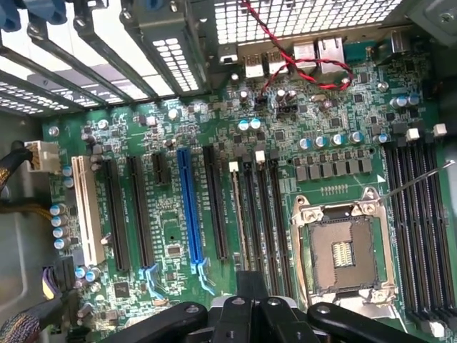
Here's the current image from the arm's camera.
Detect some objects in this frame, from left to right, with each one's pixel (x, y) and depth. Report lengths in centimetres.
- white pci slot: [90, 226], 21.6 cm
- black expansion slot: [115, 207], 22.6 cm
- black expansion slot: [143, 232], 22.6 cm
- black ram slot: [161, 171], 22.0 cm
- blue expansion slot: [183, 154], 22.2 cm
- green motherboard: [194, 193], 22.4 cm
- black expansion slot: [211, 168], 21.9 cm
- black expansion slot: [238, 203], 22.5 cm
- black ram slot: [248, 170], 22.1 cm
- black ram slot: [261, 174], 22.2 cm
- black ram slot: [273, 168], 22.2 cm
- silver capacitor: [280, 95], 21.5 cm
- black ram slot: [408, 270], 22.1 cm
- black expansion slot: [418, 211], 22.3 cm
- black ram slot: [429, 154], 21.9 cm

